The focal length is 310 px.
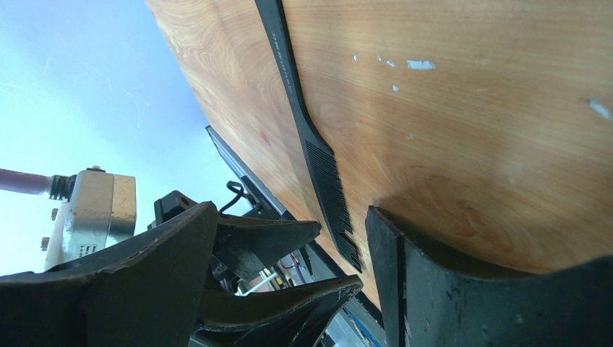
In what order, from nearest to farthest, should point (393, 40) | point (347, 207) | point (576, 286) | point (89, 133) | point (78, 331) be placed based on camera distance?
point (576, 286) < point (78, 331) < point (393, 40) < point (347, 207) < point (89, 133)

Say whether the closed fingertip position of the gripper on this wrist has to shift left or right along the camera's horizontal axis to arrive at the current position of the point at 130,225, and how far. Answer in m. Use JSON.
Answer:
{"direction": "left", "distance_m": 0.067}

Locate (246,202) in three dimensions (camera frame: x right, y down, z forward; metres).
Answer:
(-0.096, 0.052, 0.524)

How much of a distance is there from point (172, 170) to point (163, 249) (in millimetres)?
640

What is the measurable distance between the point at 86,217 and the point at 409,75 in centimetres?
12.8

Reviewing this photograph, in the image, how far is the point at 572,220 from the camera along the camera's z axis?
66 mm

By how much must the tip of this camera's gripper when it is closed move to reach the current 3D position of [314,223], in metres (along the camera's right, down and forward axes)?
(0.015, 0.025, 0.109)

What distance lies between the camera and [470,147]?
0.259ft

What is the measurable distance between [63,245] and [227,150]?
1.506 feet

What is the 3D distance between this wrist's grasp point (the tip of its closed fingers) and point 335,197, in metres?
0.05

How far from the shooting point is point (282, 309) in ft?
0.56

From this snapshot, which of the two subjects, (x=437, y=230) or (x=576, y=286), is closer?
(x=576, y=286)

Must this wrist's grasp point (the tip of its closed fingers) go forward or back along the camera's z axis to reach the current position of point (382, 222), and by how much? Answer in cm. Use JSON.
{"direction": "back", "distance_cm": 3.0}

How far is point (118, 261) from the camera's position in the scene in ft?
0.26

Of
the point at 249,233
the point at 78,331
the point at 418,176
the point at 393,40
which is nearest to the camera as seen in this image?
the point at 78,331

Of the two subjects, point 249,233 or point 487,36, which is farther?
point 249,233

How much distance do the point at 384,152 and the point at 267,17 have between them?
7.8cm

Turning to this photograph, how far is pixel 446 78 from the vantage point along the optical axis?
0.07 m

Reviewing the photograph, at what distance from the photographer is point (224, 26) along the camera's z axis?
7.92 inches

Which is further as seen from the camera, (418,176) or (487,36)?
(418,176)

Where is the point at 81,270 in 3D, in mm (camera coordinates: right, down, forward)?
(-51, 22, 70)

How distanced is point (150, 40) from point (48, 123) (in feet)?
0.74

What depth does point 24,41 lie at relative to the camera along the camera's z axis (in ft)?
1.55

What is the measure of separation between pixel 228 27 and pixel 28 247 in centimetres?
67.8

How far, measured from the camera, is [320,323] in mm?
207

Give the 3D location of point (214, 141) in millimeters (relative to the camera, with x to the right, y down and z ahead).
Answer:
(-192, -66, 671)

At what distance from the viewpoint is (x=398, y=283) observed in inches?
3.92
